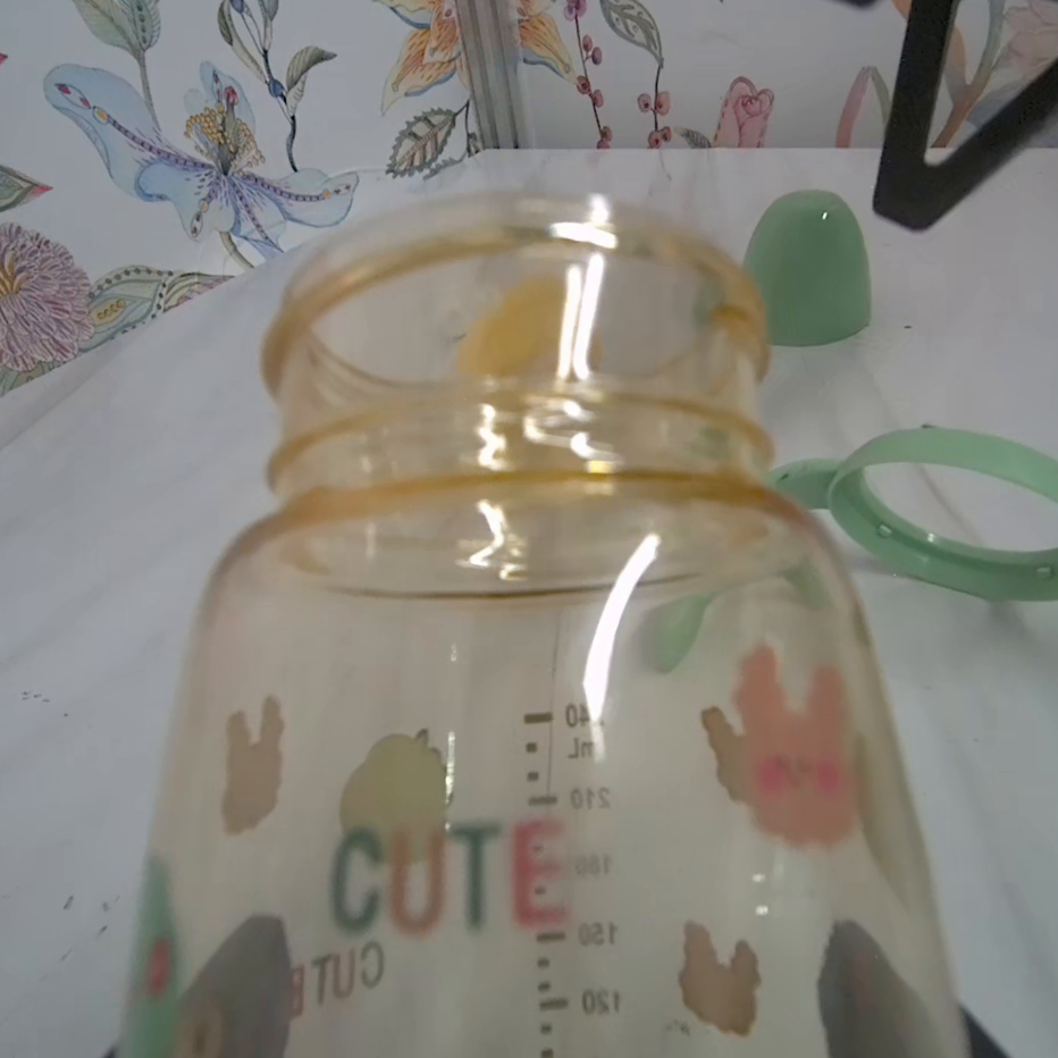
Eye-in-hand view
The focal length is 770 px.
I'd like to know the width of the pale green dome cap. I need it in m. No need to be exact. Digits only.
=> 0.05
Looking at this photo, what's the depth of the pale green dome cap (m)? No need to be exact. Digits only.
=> 0.32
